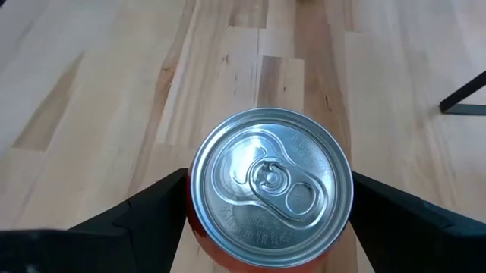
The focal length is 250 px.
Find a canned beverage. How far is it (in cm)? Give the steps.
Location: (270, 182)
Edge pixels: (188, 190), (352, 190)
Size in the image = 352 - 188 = 164 px
Physical size ≈ 5.7 cm
Distance = focal length · physical size / size in the image = 250 · 5.7 / 164 = 8.7 cm
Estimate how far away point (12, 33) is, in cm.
27.5
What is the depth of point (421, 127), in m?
0.229
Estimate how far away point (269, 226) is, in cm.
7.8
